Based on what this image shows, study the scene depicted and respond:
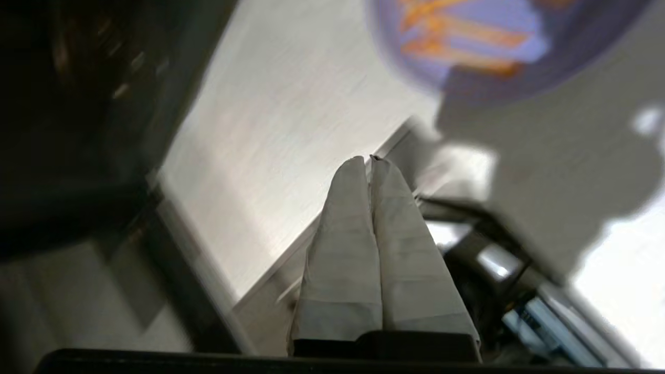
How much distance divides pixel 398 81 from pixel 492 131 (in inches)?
3.49

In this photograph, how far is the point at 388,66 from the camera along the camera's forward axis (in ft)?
0.958

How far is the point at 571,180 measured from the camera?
250 millimetres

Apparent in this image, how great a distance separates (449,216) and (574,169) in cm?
10.1

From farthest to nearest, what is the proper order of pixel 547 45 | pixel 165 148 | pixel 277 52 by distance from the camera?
pixel 165 148, pixel 277 52, pixel 547 45

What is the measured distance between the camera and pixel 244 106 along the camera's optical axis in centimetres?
39.1

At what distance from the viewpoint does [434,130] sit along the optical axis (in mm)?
292

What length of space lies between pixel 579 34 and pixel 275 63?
26.1cm

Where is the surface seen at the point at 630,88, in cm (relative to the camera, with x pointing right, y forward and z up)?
(19.8, 22.2, 6.5)

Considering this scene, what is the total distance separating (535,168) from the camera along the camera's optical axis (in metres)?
0.260

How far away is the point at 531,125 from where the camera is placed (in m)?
0.255

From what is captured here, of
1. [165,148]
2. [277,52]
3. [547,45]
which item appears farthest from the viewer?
[165,148]

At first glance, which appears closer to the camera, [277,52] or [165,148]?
[277,52]

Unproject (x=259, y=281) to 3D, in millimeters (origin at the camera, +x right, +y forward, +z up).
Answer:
(-98, 453, -127)

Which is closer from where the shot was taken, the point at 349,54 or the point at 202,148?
the point at 349,54

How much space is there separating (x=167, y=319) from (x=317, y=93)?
531 mm

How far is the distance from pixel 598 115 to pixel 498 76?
7.3 cm

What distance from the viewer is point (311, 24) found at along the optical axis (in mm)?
317

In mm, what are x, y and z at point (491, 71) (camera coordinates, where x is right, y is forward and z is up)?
(122, 260, 90)

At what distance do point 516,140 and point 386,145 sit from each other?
0.107 metres

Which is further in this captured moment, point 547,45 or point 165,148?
point 165,148

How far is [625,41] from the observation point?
0.217 meters

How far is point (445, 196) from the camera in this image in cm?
30.1
